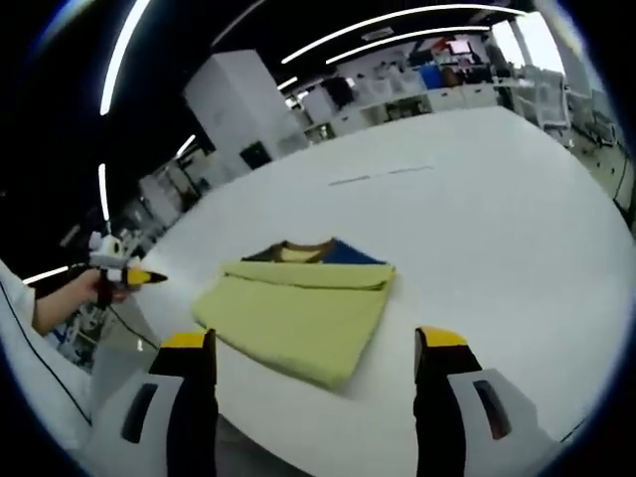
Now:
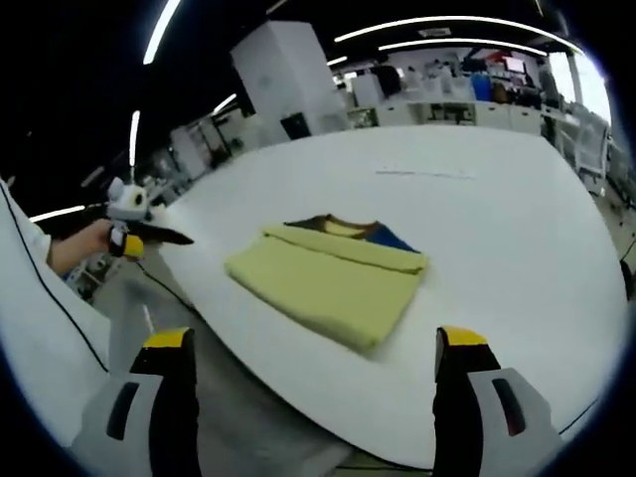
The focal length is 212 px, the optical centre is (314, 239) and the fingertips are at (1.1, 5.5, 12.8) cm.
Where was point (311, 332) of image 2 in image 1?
[276, 373]
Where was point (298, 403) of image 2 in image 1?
[274, 449]
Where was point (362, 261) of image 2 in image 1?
[321, 286]
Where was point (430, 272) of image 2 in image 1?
[398, 282]
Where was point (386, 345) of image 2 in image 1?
[356, 376]
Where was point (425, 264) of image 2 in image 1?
[390, 276]
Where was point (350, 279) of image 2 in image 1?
[310, 309]
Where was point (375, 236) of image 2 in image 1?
[332, 255]
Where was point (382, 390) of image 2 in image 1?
[359, 426]
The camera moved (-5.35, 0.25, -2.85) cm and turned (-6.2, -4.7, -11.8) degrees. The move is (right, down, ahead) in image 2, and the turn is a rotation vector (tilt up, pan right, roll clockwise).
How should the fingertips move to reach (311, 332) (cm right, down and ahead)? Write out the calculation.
Match in image 1: (276, 373)
Lens distortion: too large to triangulate
Estimated depth: about 26.6 cm
Right of the camera: about -0.4 cm
Down from the camera: about 12.6 cm
Offset = (right, down, depth) - fingertips = (-0.4, 12.6, 26.6) - (1.1, 5.5, 12.8) = (-1.5, 7.1, 13.8) cm
Between the fingers? no
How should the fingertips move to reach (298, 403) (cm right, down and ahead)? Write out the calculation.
Match in image 1: (274, 449)
Lens distortion: too large to triangulate
Estimated depth: about 18.9 cm
Right of the camera: about -1.8 cm
Down from the camera: about 19.0 cm
Offset = (right, down, depth) - fingertips = (-1.8, 19.0, 18.9) - (1.1, 5.5, 12.8) = (-2.9, 13.5, 6.1) cm
Between the fingers? no
